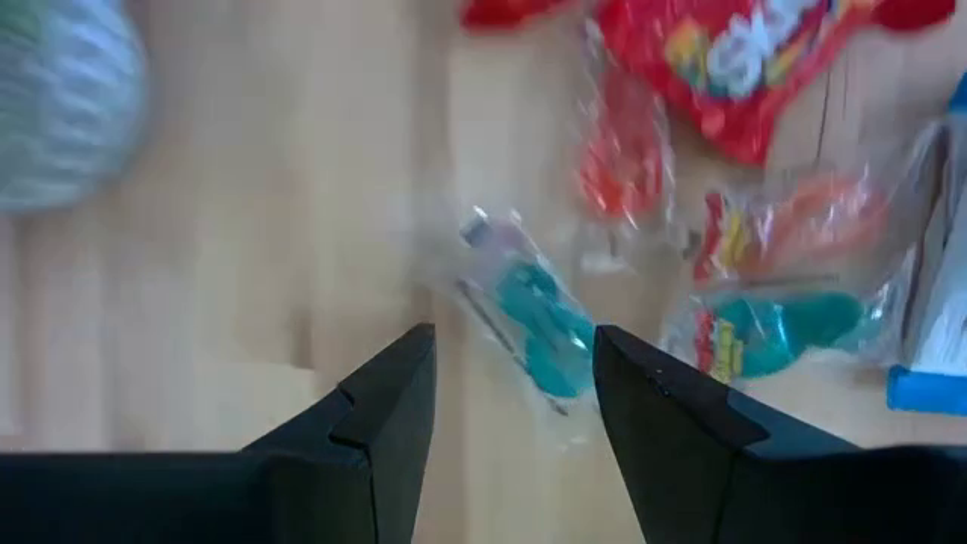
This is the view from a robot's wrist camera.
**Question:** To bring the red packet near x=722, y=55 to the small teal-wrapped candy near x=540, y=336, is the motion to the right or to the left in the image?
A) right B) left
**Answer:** B)

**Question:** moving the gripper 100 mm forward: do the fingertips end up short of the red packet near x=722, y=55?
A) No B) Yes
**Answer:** A)

